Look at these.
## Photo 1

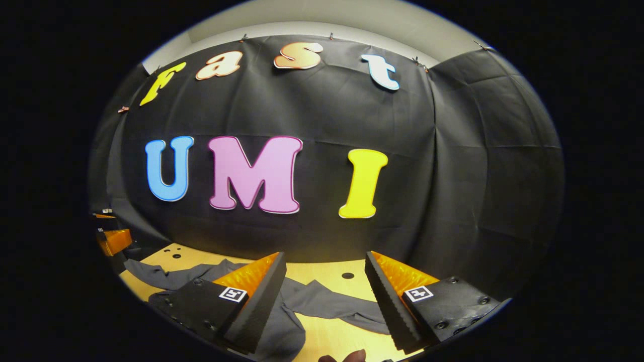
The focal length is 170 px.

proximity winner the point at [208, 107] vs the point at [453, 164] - The point at [208, 107]
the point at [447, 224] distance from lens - 557mm
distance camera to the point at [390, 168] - 663mm
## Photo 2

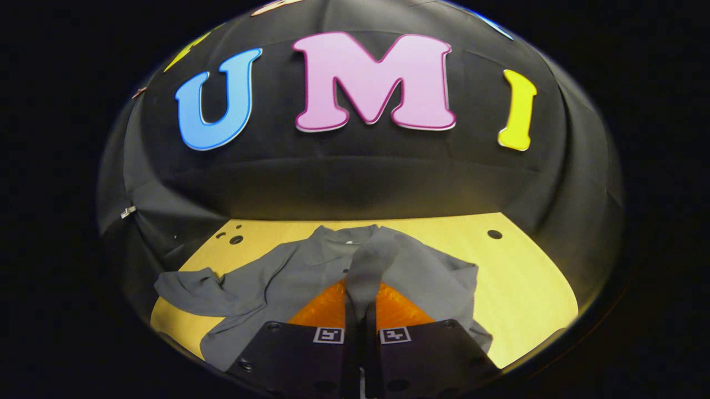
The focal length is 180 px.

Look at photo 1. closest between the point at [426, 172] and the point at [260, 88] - The point at [260, 88]
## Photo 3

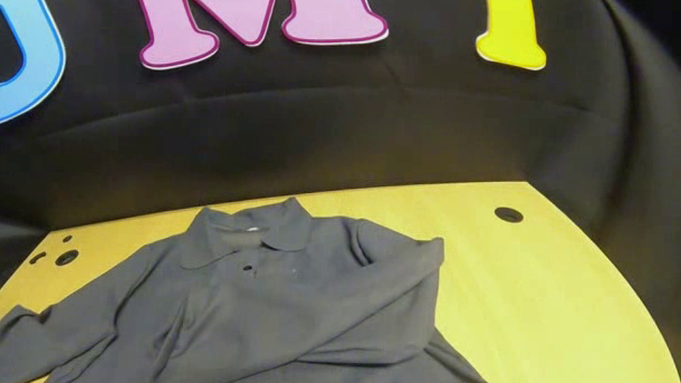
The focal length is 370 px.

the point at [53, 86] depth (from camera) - 427mm
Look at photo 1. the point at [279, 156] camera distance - 552mm
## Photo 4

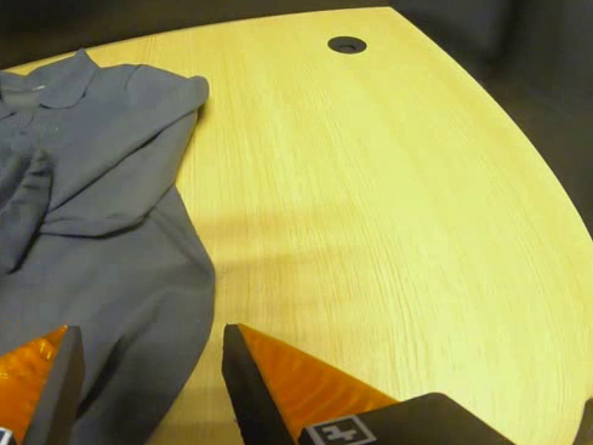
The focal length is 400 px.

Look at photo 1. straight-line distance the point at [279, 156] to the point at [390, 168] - 465mm
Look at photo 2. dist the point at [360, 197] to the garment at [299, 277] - 299mm
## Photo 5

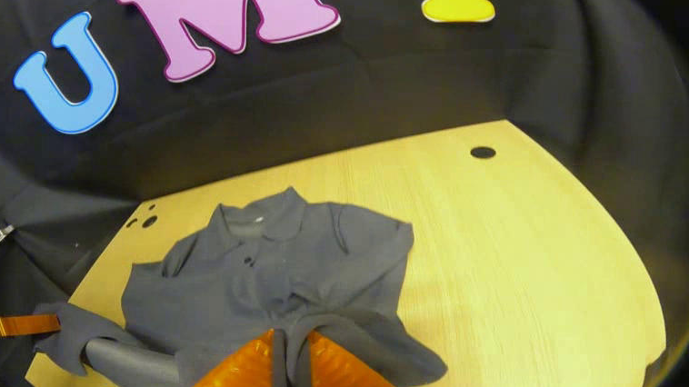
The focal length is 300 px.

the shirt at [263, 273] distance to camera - 400mm
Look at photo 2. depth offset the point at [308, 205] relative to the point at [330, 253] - 105mm
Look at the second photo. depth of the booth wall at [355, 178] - 469mm
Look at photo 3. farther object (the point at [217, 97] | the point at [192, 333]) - The point at [217, 97]
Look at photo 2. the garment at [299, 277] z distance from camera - 359mm
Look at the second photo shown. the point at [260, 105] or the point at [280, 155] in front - The point at [260, 105]
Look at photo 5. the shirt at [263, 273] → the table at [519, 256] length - 368mm
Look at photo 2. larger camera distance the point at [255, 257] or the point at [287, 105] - The point at [255, 257]
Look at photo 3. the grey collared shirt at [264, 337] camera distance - 350mm
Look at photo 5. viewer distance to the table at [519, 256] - 337mm
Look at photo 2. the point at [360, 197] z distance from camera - 517mm
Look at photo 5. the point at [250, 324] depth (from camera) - 322mm
